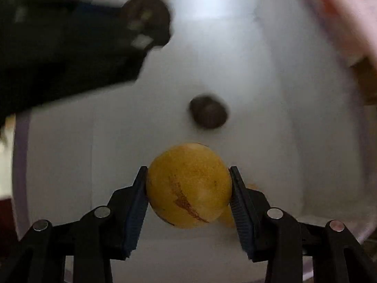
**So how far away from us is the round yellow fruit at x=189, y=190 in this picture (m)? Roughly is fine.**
0.09 metres

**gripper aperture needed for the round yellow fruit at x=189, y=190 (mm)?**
42 millimetres

